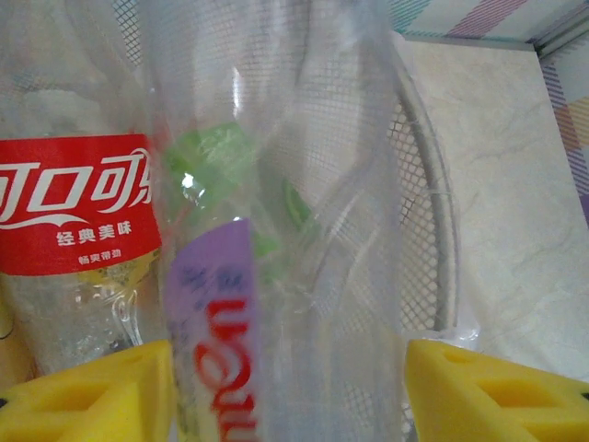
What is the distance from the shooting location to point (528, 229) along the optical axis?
0.56 metres

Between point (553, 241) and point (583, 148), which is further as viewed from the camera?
point (583, 148)

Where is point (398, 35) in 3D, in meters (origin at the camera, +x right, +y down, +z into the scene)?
(0.165, -0.280, 0.538)

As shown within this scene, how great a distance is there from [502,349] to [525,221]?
0.664ft

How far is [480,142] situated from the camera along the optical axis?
1.820 feet

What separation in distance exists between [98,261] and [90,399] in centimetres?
6.5

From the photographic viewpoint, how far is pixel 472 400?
0.06 m

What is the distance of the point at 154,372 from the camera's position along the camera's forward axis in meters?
0.08

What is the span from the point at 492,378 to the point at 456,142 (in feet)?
1.75

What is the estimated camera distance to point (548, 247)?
0.57 m

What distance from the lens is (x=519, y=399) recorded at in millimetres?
71

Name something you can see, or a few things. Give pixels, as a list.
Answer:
- bottle [267,231]

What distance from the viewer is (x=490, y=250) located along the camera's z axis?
519 mm

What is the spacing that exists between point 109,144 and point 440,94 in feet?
1.75

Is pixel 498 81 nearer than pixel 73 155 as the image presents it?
No

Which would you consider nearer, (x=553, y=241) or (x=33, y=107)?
(x=33, y=107)

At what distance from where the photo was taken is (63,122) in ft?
0.41

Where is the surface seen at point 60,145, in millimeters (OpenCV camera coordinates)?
(-76, -26, 119)
